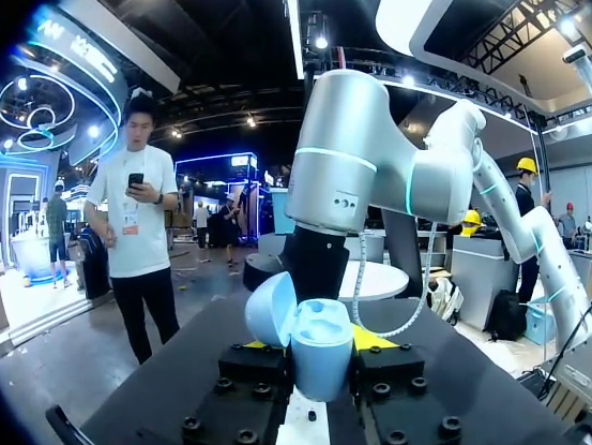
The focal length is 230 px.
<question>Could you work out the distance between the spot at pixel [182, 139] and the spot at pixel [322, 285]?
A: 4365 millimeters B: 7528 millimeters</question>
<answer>B</answer>
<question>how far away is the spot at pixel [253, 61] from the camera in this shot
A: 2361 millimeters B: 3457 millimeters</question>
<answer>B</answer>
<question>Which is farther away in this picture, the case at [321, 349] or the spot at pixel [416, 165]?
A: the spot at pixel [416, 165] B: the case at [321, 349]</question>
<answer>A</answer>
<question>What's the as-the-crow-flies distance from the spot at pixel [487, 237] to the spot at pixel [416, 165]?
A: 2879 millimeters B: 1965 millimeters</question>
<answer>B</answer>
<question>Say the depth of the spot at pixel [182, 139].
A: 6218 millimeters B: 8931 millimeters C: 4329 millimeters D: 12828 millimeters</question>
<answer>A</answer>
